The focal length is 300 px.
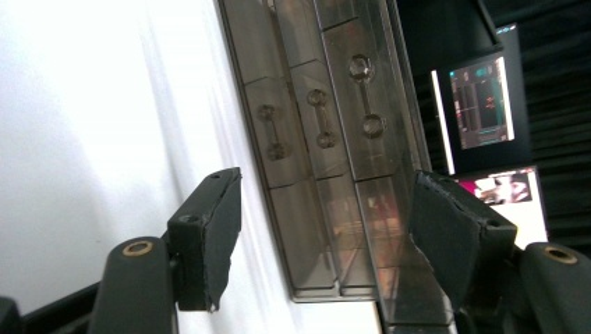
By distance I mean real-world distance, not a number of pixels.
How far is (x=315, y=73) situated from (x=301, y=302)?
151 millimetres

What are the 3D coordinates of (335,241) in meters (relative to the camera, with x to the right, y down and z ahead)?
(0.025, 0.047, 0.191)

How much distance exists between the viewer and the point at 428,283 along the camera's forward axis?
0.571 ft

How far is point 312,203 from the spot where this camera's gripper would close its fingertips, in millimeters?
82

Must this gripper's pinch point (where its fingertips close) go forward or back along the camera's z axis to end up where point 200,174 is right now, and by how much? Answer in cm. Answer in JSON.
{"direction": "forward", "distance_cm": 4.0}

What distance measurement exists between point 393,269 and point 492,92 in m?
1.46

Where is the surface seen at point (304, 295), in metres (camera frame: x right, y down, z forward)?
(0.006, 0.087, 0.204)

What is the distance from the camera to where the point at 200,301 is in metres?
0.07

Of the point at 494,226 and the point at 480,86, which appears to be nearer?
the point at 494,226

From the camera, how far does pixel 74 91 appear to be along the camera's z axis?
4.03 inches

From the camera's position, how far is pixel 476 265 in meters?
0.07

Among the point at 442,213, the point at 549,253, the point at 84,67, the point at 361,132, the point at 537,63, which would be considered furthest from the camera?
the point at 537,63

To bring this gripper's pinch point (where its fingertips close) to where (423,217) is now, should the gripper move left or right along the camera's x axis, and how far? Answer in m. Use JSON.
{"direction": "right", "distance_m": 0.032}

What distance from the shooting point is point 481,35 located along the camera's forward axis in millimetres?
1422

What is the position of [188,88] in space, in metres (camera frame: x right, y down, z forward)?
(-0.055, -0.040, 0.155)

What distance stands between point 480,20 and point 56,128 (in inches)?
70.03

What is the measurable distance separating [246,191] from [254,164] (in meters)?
0.02

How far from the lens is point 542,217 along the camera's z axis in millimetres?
1286

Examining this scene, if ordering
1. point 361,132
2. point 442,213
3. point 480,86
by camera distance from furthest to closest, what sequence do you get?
point 480,86 → point 361,132 → point 442,213

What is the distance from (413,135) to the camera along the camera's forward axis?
16.8 cm

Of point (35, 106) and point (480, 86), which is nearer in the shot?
point (35, 106)

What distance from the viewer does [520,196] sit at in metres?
1.30

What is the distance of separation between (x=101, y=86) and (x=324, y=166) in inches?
4.77

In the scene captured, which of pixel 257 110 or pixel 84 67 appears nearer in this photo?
pixel 84 67

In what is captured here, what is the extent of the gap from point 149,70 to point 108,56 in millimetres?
20

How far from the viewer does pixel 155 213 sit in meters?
0.12

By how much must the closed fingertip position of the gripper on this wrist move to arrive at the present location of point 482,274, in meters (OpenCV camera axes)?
(0.036, 0.019, -0.041)
